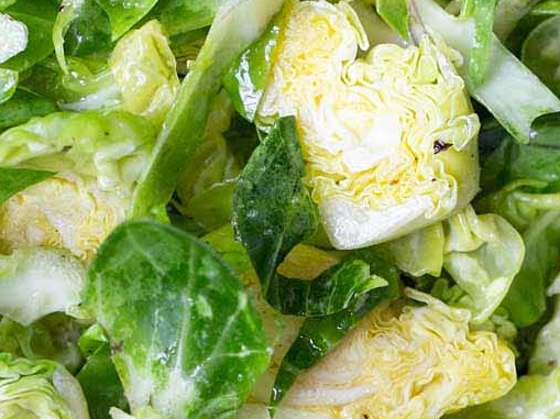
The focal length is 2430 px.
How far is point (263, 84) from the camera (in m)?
0.261
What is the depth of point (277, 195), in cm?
25.2
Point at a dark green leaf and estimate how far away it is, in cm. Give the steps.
Pixel: (176, 322)
Edges: (121, 225), (228, 418)
Apparent span = sqrt((228 - 121)**2 + (418 - 225)**2) = 221 px
True span ~ 2.2 cm
Distance from the camera = focal length * true span / apparent span = 2430 * 2.2 / 221 = 24.2 cm
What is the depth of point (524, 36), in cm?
27.6
